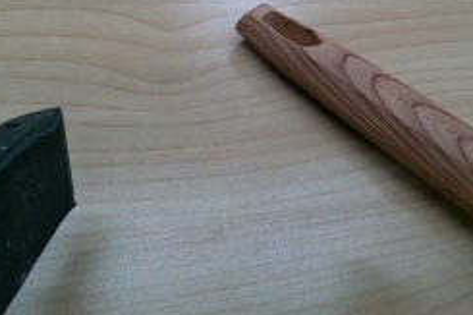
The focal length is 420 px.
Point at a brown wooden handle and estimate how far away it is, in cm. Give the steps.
Location: (421, 136)
Opposite edges: (372, 140), (410, 88)
Span in pixels = √((410 − 372)² + (140 − 88)²) = 64 px
Real span ≈ 1.9 cm
Distance = focal length × real span ÷ span in pixels = 420 × 1.9 ÷ 64 = 12.5 cm
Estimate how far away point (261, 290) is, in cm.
10.6
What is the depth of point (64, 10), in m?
0.154
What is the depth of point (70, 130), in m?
0.126
